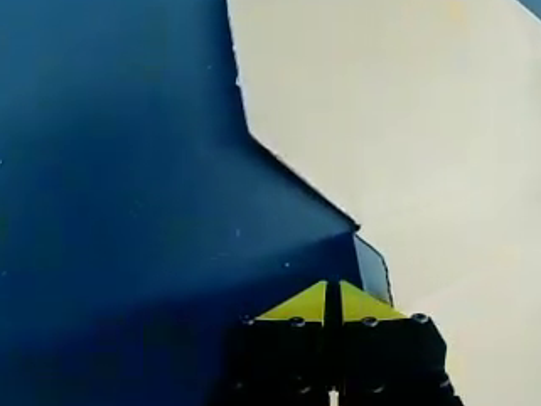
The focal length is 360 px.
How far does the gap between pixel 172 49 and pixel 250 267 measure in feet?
0.27

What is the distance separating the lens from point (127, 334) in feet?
0.35

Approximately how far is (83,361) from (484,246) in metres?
0.18

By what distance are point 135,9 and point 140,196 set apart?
0.238 feet

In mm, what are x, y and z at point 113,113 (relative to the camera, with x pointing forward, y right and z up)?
(113, -56, 29)

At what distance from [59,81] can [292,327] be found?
112mm

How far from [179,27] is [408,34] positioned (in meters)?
0.11

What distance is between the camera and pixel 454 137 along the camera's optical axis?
152mm

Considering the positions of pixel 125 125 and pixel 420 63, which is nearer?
pixel 125 125

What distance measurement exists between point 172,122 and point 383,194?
3.35 inches

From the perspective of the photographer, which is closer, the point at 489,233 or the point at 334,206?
the point at 334,206

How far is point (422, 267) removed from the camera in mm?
139

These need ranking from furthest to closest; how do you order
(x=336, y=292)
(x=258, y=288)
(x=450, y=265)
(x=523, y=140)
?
(x=523, y=140) > (x=450, y=265) > (x=258, y=288) > (x=336, y=292)

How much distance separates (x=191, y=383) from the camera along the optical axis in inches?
4.36

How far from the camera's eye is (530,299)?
0.16 m

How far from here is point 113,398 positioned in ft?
0.34

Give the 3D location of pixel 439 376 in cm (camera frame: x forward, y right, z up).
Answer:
(6.5, 3.4, -3.9)

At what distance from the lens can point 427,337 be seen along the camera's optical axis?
0.246ft

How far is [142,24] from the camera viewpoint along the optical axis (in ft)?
0.39

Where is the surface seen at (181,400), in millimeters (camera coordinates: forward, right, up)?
(109, -34, -69)

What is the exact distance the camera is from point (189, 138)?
0.12 metres

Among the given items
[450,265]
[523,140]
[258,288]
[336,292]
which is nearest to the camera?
[336,292]

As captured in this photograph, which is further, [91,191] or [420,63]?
[420,63]
